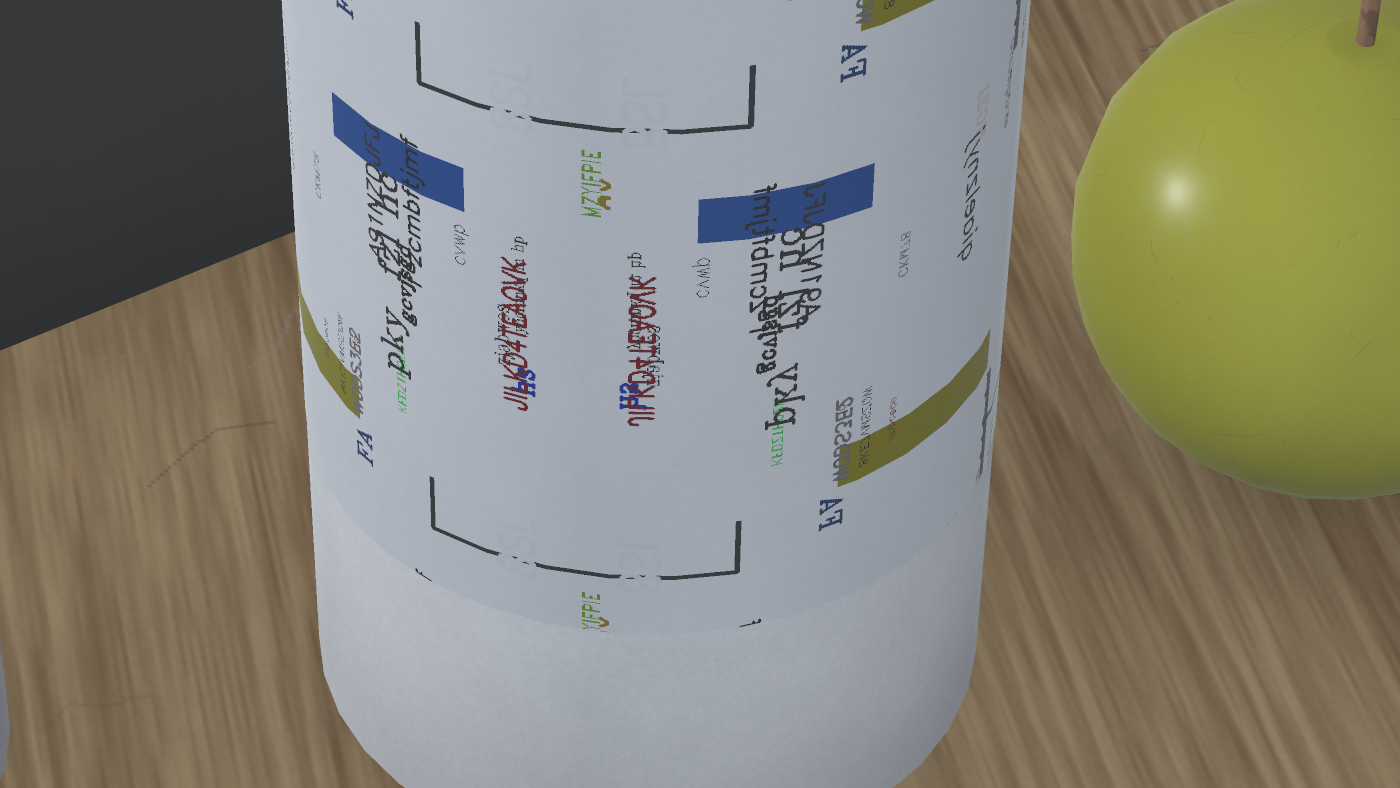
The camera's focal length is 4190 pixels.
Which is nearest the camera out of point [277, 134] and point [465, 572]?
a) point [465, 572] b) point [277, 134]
a
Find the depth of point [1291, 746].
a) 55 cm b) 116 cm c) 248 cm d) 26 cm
a
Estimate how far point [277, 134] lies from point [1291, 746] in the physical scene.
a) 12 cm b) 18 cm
b
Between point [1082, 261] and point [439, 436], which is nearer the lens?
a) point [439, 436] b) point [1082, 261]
a
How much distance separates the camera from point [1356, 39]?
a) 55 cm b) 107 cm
a
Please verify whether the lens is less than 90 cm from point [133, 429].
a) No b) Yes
b
